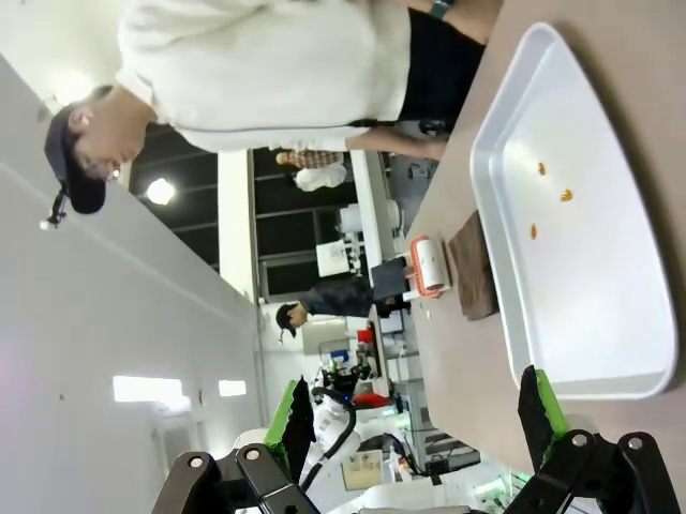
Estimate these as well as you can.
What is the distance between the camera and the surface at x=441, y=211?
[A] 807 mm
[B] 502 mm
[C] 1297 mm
A
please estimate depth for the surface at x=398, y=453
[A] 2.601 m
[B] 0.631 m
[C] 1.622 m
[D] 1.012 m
A
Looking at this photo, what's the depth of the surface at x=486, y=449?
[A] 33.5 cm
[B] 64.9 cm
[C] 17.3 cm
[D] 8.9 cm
B
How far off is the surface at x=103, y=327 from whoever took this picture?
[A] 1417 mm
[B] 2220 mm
B
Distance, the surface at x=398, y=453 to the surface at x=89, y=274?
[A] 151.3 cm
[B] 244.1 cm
B
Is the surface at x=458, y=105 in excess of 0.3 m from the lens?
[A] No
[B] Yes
B
